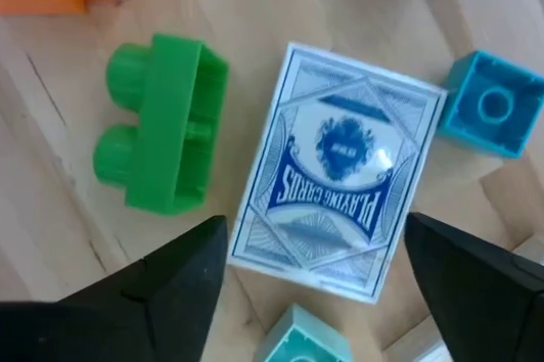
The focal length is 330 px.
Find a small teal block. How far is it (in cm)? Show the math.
Position in the image: (497, 104)
Opposite edges: (445, 84), (535, 123)
Apparent span = √((535 - 445)² + (123 - 84)²) = 98 px
True span ≈ 3.6 cm
Depth = focal length × true span / apparent span = 330 × 3.6 / 98 = 12.1 cm
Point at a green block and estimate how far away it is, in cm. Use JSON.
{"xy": [162, 123], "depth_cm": 11.6}
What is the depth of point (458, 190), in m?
0.150
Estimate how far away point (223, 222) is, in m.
0.100
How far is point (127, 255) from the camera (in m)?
0.154
